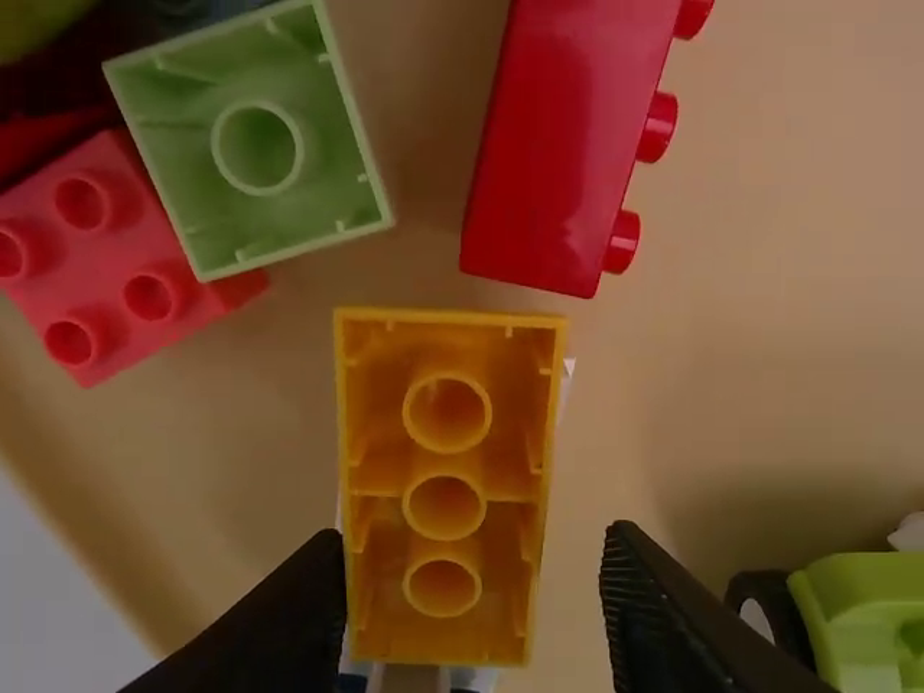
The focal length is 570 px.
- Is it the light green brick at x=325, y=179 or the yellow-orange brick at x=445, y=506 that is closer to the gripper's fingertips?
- The yellow-orange brick.
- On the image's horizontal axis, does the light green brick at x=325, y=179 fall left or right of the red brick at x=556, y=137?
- Left.
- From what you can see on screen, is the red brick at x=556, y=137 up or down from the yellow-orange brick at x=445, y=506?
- Up.
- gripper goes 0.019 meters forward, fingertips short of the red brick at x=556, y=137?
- No.
